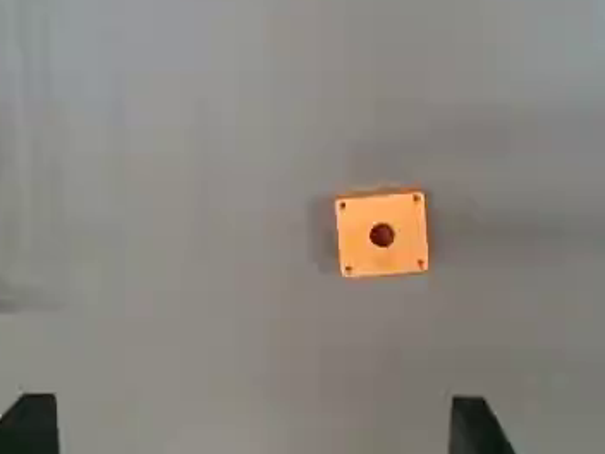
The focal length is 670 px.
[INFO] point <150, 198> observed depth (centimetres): 61.1
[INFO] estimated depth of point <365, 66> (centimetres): 58.8
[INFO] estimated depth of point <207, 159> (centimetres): 60.4
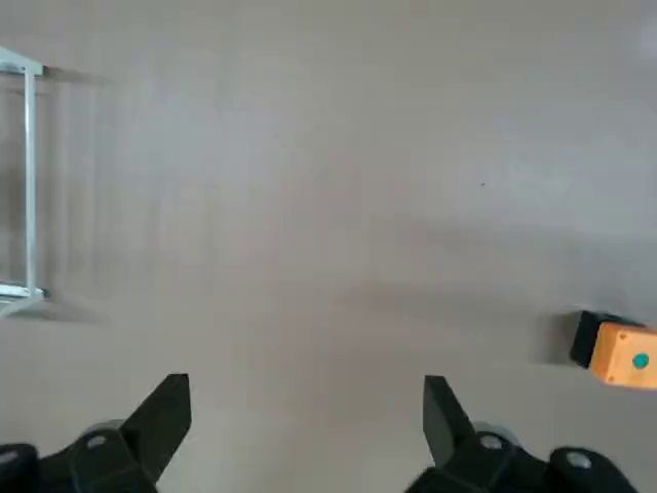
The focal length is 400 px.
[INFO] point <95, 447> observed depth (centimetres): 9.4
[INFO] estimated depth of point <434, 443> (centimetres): 11.9
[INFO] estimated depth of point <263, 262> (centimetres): 55.3
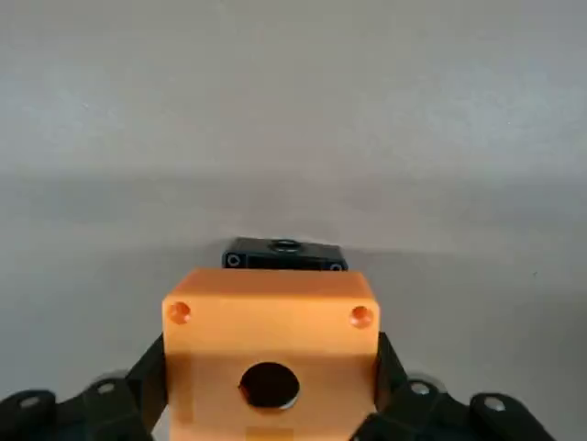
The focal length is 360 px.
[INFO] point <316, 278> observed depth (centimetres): 15.1
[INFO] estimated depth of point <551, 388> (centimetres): 24.8
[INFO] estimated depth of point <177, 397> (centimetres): 12.9
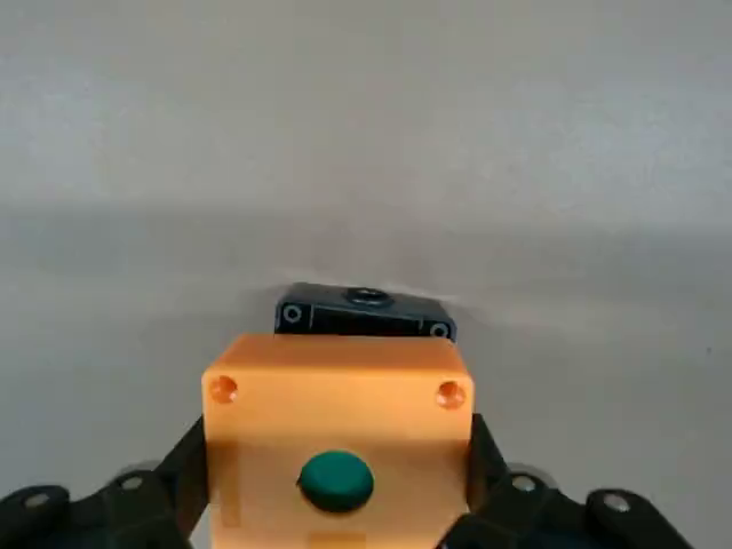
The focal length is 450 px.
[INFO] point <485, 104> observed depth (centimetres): 18.7
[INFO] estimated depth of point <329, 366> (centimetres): 12.8
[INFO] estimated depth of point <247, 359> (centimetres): 13.1
